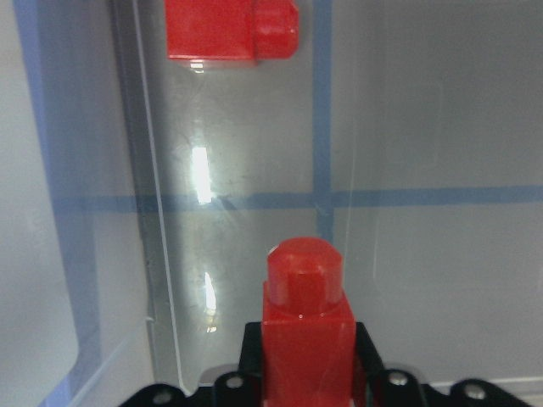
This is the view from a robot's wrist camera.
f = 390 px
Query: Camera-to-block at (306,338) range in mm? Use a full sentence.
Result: Measured from the camera, the block at (306,338) is 125 mm away.
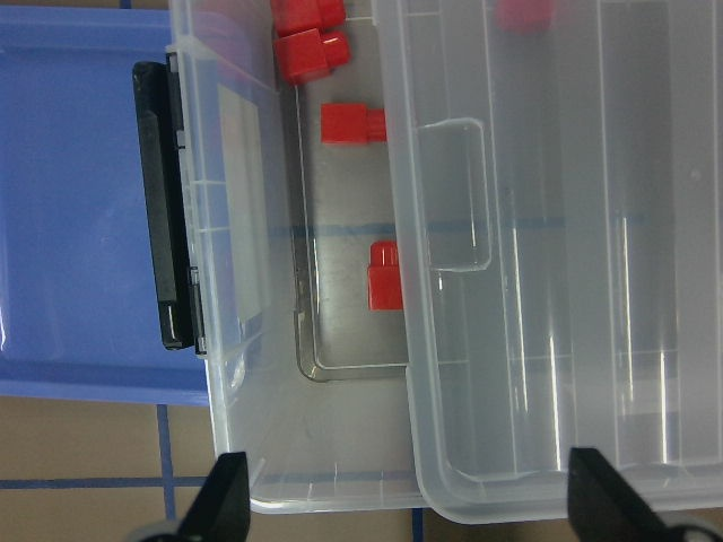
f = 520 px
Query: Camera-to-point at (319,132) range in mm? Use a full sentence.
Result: Measured from the camera, the point at (319,132) is 457 mm away.
